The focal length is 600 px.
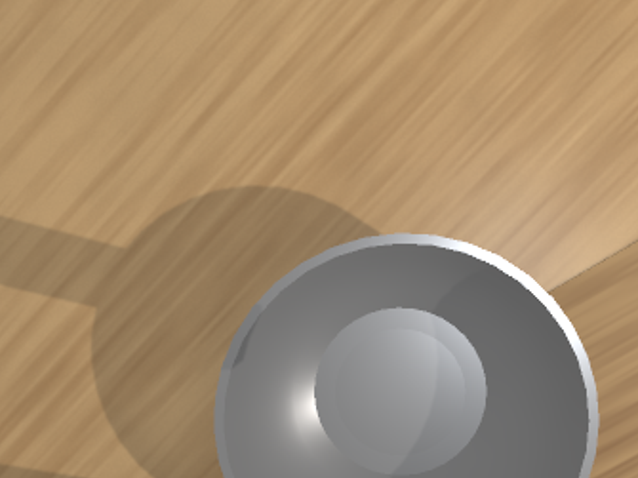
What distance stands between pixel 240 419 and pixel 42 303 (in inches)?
3.56

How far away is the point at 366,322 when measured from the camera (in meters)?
0.212

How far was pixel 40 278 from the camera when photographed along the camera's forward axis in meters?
0.227

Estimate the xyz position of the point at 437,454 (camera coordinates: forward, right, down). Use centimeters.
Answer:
(21.2, 4.3, 7.8)

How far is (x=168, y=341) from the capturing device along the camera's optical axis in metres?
0.224

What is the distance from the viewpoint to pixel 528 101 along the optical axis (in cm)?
20.8

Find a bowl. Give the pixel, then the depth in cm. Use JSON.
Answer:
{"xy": [406, 419], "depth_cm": 21.3}

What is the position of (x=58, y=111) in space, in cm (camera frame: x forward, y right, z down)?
(22.3, -9.2, -4.5)

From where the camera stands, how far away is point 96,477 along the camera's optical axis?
0.229 m

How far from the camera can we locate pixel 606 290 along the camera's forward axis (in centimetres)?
20.8

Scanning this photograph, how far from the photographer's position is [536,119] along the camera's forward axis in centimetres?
20.8

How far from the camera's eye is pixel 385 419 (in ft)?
0.700
